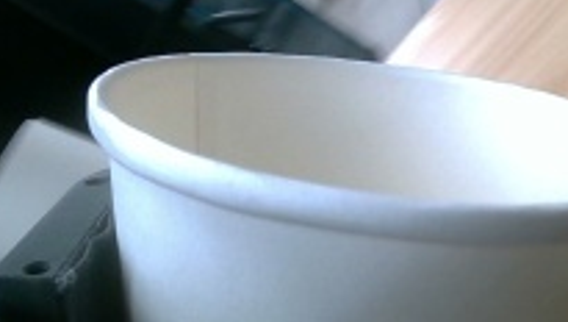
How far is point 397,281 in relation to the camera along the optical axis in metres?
0.053

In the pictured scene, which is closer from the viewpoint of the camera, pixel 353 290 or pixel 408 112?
pixel 353 290

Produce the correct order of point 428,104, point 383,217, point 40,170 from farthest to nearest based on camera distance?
point 40,170 > point 428,104 > point 383,217

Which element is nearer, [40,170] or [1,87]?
[40,170]

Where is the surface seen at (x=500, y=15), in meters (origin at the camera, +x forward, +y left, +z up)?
(0.363, -0.131, 0.088)

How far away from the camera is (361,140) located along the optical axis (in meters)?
0.123

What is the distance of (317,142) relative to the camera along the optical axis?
0.124 metres

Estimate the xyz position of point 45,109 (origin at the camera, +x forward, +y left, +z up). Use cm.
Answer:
(142.0, 55.6, 11.9)

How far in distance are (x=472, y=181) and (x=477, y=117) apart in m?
0.012

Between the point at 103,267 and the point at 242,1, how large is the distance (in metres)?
1.887

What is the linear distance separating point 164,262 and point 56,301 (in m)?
0.014

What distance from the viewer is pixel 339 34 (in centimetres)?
219.7

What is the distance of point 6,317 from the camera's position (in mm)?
66

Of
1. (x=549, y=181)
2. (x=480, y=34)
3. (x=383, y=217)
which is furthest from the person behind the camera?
(x=480, y=34)

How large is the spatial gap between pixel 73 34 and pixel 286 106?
1333 mm

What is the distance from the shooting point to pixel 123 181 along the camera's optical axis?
64 millimetres

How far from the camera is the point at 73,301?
0.221 ft

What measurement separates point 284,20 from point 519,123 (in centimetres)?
192.3

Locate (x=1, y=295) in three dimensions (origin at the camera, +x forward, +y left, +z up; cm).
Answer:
(6.5, 3.0, -1.5)

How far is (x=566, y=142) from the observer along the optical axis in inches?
3.58

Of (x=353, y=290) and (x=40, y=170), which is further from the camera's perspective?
(x=40, y=170)

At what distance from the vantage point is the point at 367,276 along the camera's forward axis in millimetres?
53
